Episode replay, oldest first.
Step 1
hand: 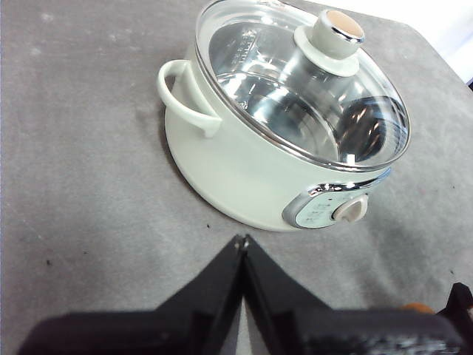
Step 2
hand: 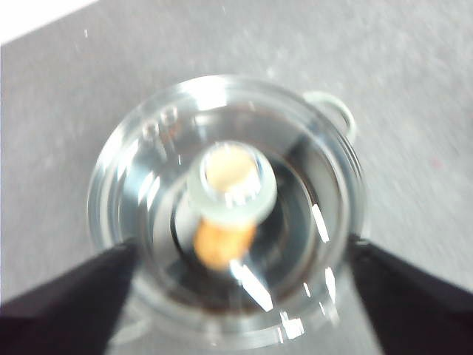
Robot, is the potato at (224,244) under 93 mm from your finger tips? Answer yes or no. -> No
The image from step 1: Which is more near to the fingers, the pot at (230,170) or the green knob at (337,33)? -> pot
